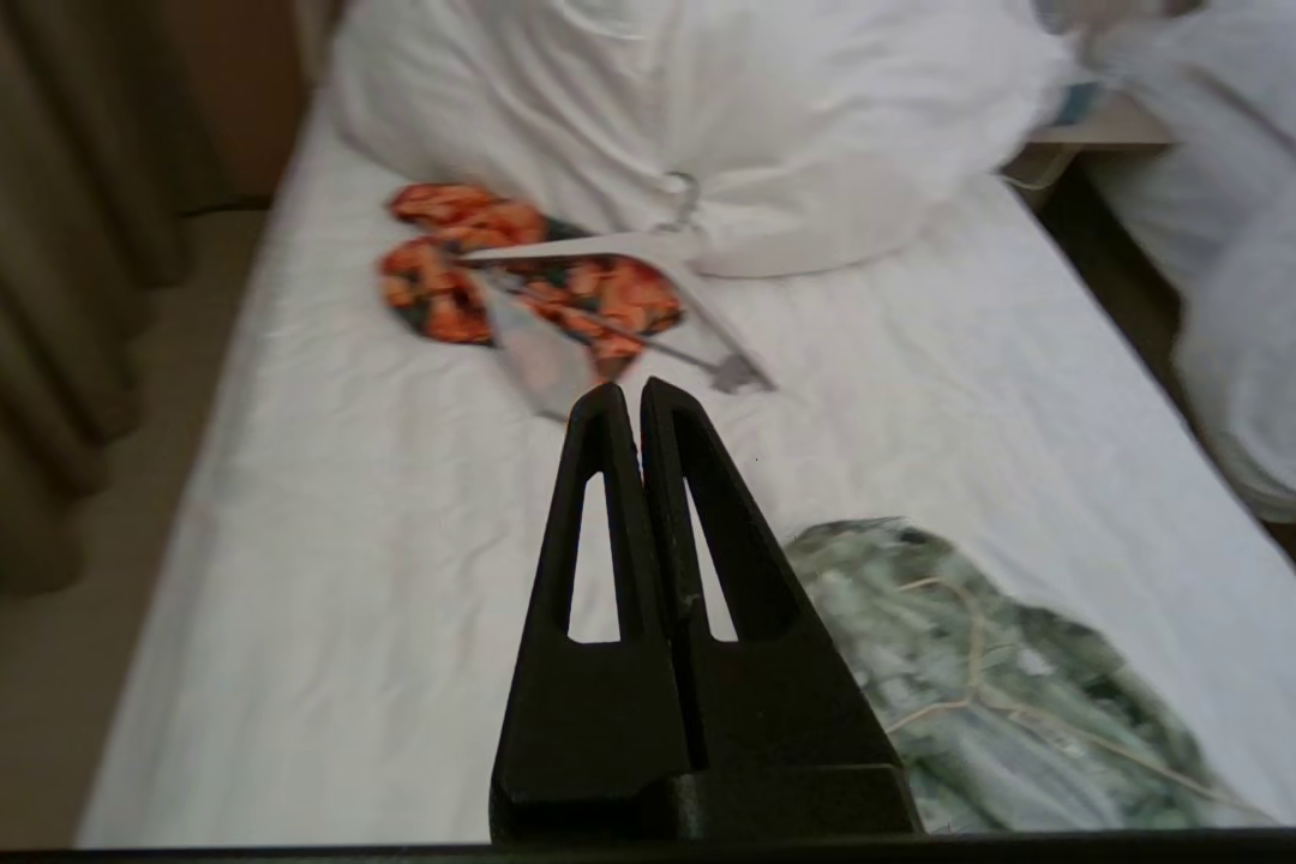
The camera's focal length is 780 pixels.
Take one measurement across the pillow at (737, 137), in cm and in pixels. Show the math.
True span ≈ 100.9 cm
Opposite edges: (349, 137), (1023, 137)
Span in the image = 1023 - 349 = 674 px
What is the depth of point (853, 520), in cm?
81.1
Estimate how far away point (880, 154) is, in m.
1.002
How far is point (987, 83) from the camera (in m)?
1.062
